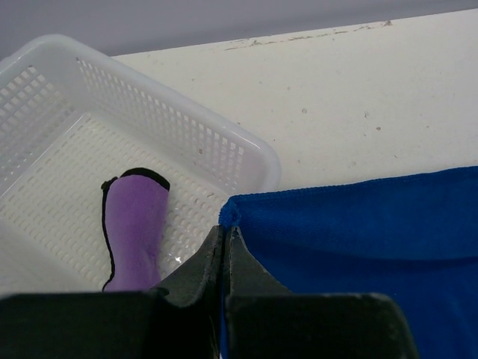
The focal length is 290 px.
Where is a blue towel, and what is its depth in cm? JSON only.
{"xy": [396, 237], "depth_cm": 32.6}
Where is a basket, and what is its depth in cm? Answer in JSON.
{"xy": [84, 119], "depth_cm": 42.0}
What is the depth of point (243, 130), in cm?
29.5
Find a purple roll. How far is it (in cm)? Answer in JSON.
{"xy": [135, 197], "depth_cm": 31.3}
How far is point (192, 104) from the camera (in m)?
0.306
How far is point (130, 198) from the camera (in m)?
0.312
